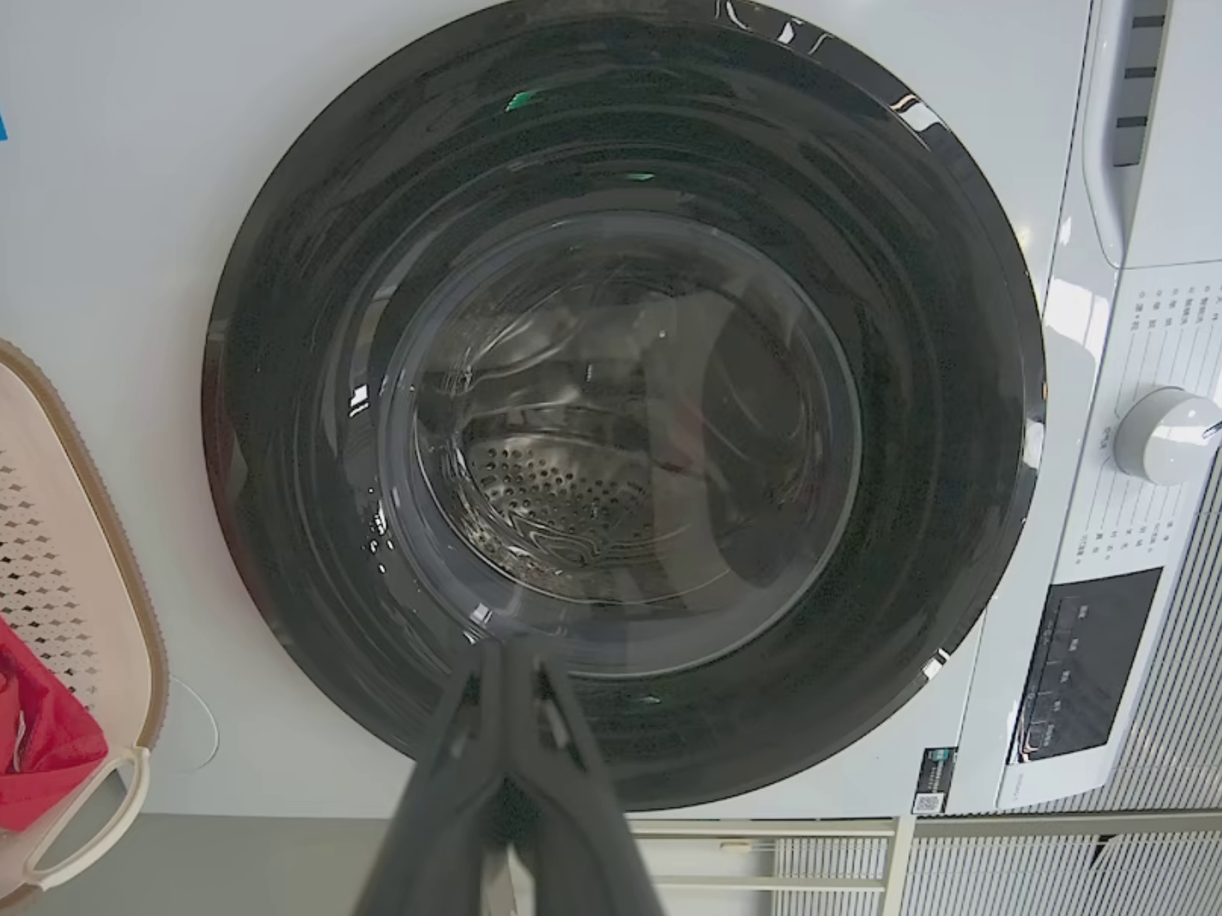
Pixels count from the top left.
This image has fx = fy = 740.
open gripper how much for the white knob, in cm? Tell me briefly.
Approximately 5.1 cm.
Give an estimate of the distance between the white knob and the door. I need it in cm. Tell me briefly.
That's roughly 46.1 cm.
